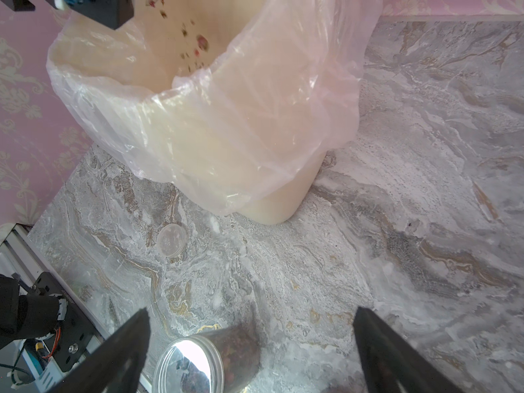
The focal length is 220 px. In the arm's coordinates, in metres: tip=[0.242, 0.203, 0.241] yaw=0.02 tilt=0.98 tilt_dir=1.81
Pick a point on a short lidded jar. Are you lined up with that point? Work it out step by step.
Short lidded jar: pixel (207, 362)
Where the gripper would land, going straight down: (306, 321)
Offset right in the image ≈ -0.077 m
Offset up in the image ≈ -0.029 m
Image right, in the arm's axes = (cos(yaw), sin(yaw)) = (cos(0.02), sin(0.02)) = (1.000, 0.020)
Image up, in the arm's axes = (-sin(yaw), cos(yaw)) = (-0.020, 1.000)
Move = offset right × image right + offset up × image up = -0.077 × (1.000, 0.020) + (-0.029) × (-0.020, 1.000) = (-0.076, -0.031) m
Goal = tip + move = (0.242, 0.203) + (-0.076, -0.031) = (0.166, 0.172) m
Length of the move = √((-0.076)² + (-0.031)²) = 0.082 m
Lined up (within 0.02 m)? 0.082 ≥ 0.02, so no
